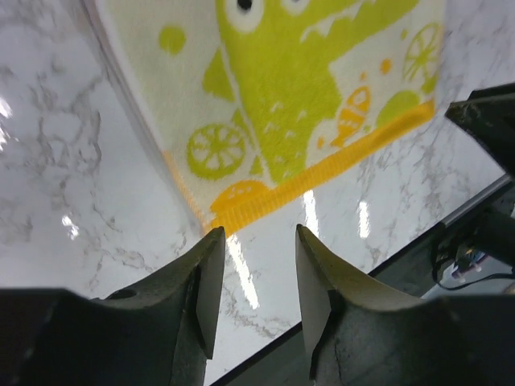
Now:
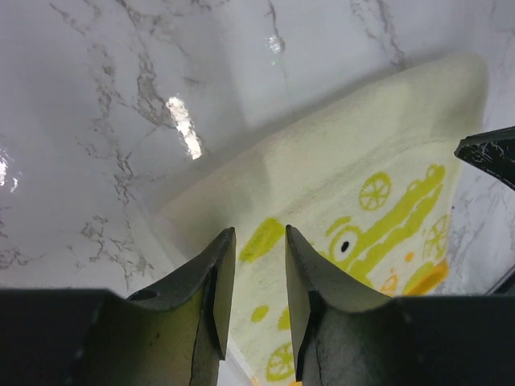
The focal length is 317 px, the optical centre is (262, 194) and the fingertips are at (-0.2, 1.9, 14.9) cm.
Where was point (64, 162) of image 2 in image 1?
out of view
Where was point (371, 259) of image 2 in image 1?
[335, 40]
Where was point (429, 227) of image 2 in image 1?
[412, 30]
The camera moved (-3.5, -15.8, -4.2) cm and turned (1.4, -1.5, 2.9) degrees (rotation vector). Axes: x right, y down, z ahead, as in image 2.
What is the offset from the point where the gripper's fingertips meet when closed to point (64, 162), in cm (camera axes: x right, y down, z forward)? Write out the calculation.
Same point in image 1: out of view, so can't triangulate
Depth by eye ≈ 13.0 cm
Right of the camera = (x − centre x) × depth ÷ focal length = (64 − 262) × 13.0 ÷ 317 = -8.1 cm
Down from the camera = (y − centre y) × depth ÷ focal length = (162 − 194) × 13.0 ÷ 317 = -1.3 cm
Offset = (right, down, depth) − fingertips = (-8.1, -1.3, 13.0) − (-0.2, 1.9, 14.9) = (-7.9, -3.2, -1.9) cm
Between the fingers? no
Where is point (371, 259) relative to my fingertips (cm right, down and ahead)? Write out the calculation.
Same point in image 1: (335, 40)
Lens distortion: small
Without the rotation = (335, 40) rotated by (-1.4, 1.5, -2.9) degrees = (335, 45)
Shift in y = 45 − 259 = -214 px
Pixels from centre = 45 − 194 = -149 px
Depth = (focal length × move down − pixels from centre × move ahead) ÷ shift = (317 × (-15.8) − (-149) × (-4.2)) ÷ (-214) = (-5008.6 − 625.8) ÷ (-214) = -5634.4 ÷ (-214) = 26.3 cm
Right of the camera = (x − centre x) × depth ÷ focal length = (371 − 262) × 26.3 ÷ 317 = 9.0 cm
Down from the camera = (y − centre y) × depth ÷ focal length = (259 − 194) × 26.3 ÷ 317 = 5.4 cm
Offset = (right, down, depth) − fingertips = (9.0, 5.4, 26.3) − (-0.2, 1.9, 14.9) = (9.2, 3.5, 11.4) cm
Between the fingers? no
